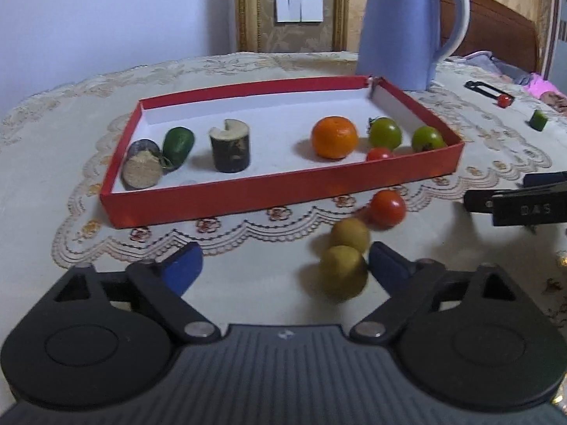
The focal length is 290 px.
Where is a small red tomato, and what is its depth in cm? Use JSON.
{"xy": [387, 207], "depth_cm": 19.0}
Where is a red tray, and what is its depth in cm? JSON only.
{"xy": [316, 177], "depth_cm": 20.3}
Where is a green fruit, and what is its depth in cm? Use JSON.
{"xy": [426, 138], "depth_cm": 25.0}
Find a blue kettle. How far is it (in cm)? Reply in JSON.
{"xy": [401, 33], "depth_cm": 41.0}
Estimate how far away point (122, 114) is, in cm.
36.3
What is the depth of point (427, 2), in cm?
38.0
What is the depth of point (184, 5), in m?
0.768
